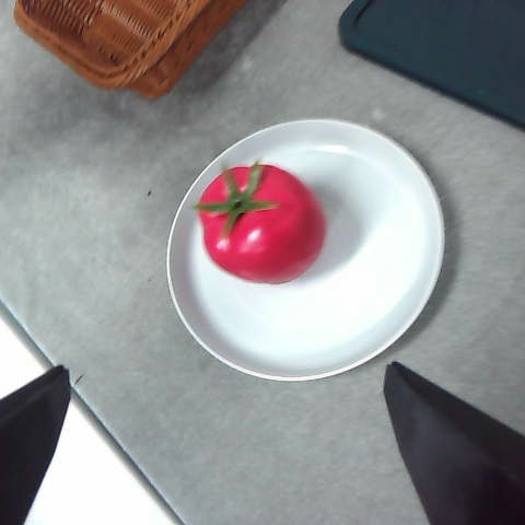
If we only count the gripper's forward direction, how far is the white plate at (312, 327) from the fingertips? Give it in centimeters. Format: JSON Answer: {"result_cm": 18.0}
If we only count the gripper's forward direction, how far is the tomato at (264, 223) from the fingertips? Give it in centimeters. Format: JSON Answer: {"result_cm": 17.5}
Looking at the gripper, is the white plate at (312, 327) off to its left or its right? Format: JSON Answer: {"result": "right"}
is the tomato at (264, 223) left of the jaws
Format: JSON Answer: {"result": false}
